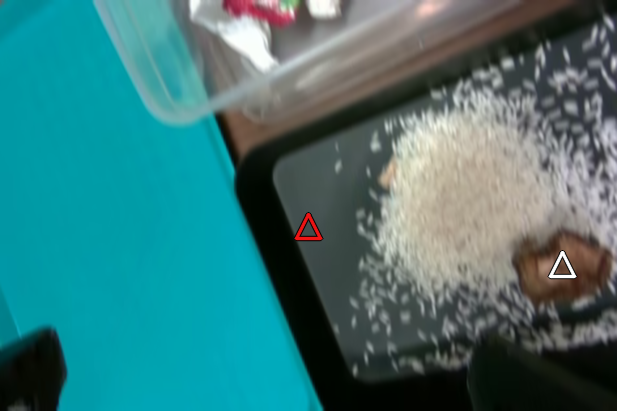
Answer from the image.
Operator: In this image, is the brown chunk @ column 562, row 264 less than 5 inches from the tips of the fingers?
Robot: Nope.
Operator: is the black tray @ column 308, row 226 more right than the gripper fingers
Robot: Yep.
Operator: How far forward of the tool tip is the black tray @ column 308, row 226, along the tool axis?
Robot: 7.2 inches or so.
